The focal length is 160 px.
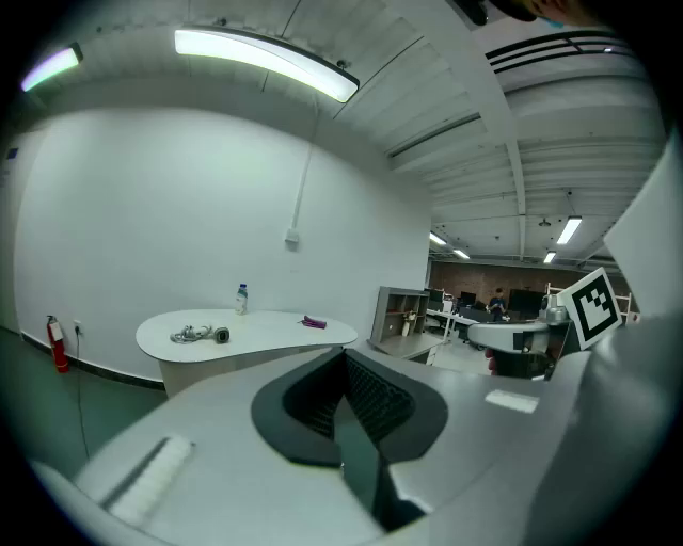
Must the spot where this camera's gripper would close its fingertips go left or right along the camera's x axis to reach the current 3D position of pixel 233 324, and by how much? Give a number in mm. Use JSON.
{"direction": "left", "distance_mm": 610}

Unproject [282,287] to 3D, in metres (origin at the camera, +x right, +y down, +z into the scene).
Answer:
(-0.454, 0.126, 1.172)

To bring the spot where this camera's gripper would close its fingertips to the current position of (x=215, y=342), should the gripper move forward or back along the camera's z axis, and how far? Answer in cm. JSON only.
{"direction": "forward", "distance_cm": 43.7}

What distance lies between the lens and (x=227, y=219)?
932 millimetres

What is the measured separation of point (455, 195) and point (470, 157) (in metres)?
0.941

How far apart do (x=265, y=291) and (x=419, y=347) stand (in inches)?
65.64

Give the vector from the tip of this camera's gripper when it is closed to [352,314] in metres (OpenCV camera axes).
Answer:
(0.093, 0.370, 1.427)

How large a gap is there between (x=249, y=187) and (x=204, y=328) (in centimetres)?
95.6

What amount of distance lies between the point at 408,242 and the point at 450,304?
264.1 centimetres

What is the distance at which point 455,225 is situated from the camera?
10.675 ft

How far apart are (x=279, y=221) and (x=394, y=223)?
4.143ft

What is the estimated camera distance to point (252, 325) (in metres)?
0.820

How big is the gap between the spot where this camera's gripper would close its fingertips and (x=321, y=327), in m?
0.962

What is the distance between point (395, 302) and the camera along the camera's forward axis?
70.01 inches

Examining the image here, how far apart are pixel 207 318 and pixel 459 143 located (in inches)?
90.34

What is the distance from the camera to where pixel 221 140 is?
81.4 cm

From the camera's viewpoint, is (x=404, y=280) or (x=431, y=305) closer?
(x=404, y=280)

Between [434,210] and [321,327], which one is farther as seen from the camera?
[434,210]

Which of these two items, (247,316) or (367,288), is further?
(367,288)

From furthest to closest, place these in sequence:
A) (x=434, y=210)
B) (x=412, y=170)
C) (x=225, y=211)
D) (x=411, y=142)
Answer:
1. (x=434, y=210)
2. (x=412, y=170)
3. (x=411, y=142)
4. (x=225, y=211)

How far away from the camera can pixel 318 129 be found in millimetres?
1197

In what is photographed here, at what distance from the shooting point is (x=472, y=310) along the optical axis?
2927mm

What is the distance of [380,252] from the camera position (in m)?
1.677

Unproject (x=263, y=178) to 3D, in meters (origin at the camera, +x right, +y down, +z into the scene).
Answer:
(-0.583, -0.681, 1.023)

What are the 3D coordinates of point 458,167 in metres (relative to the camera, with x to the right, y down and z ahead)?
(1.439, -1.281, 1.542)

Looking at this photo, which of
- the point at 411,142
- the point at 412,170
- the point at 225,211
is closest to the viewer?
the point at 225,211

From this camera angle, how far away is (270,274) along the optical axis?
1.118 m
